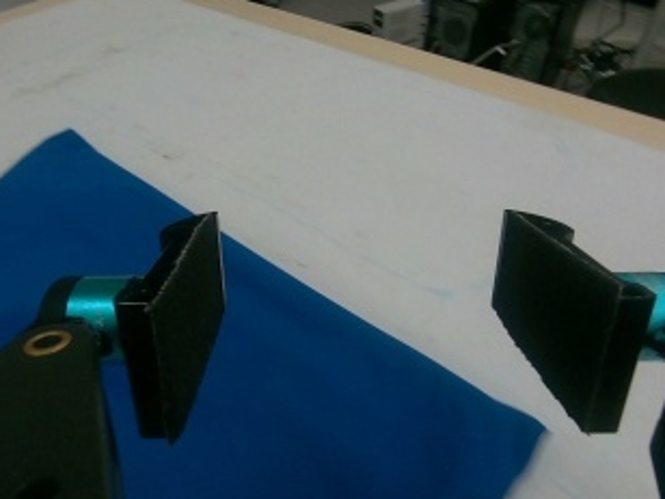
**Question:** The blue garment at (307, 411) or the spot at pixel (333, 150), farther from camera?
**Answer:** the spot at pixel (333, 150)

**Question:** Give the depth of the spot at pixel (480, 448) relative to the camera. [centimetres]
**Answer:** 17.9 cm

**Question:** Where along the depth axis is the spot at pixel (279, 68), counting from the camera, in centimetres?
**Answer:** 41.9 cm

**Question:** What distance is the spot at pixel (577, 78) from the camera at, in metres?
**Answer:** 1.743 m

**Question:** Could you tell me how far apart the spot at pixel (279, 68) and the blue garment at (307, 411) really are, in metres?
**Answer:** 0.327 m

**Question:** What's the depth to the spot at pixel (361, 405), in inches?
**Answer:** 7.4 in

